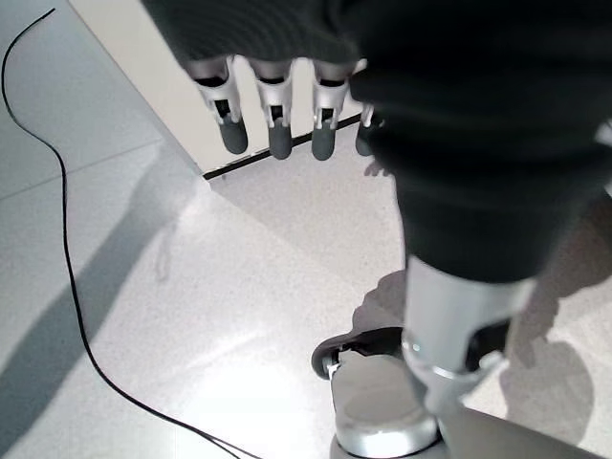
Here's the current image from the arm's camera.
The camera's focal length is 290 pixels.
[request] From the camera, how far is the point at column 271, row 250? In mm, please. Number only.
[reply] 560
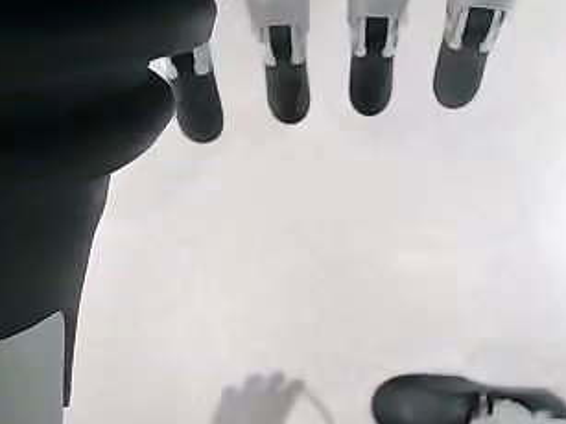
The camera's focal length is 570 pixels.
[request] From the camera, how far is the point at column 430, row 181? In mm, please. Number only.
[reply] 584
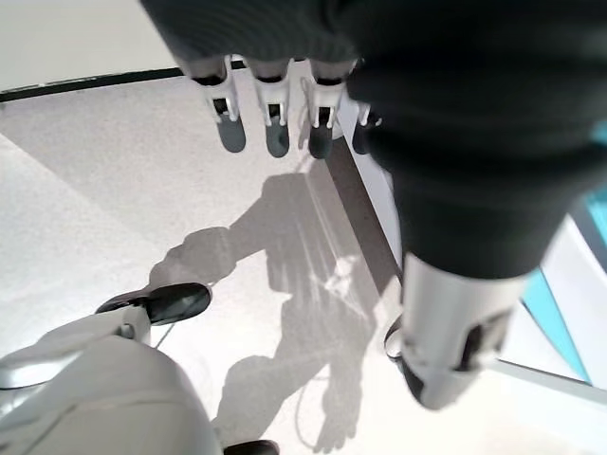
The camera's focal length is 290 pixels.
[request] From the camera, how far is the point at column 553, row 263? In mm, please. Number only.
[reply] 306
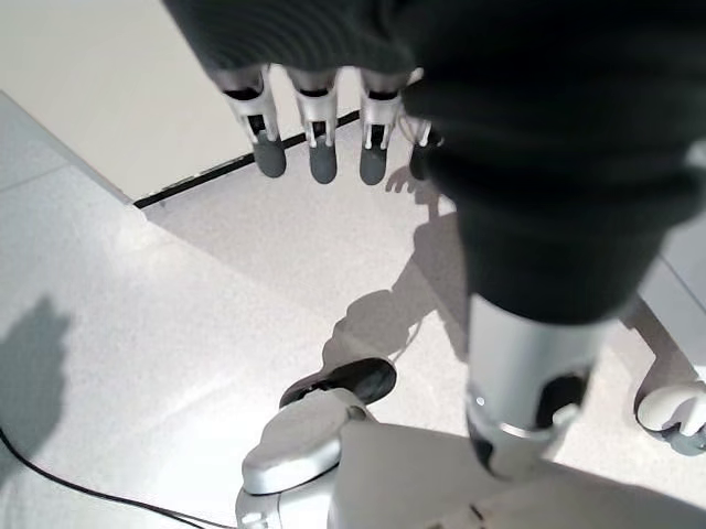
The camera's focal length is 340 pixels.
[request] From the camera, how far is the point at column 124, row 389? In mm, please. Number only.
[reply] 499
